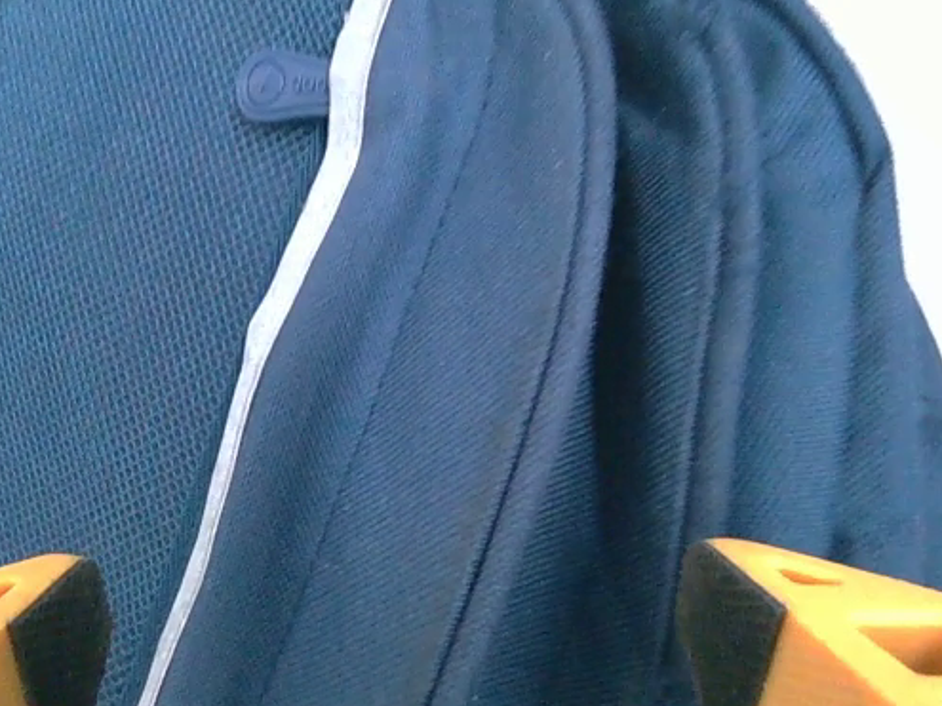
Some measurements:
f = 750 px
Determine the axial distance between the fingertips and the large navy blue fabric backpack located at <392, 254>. 4.7 cm
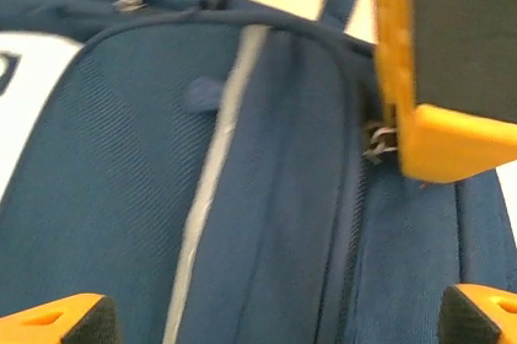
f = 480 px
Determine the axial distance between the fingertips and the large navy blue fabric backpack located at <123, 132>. 11.2 cm
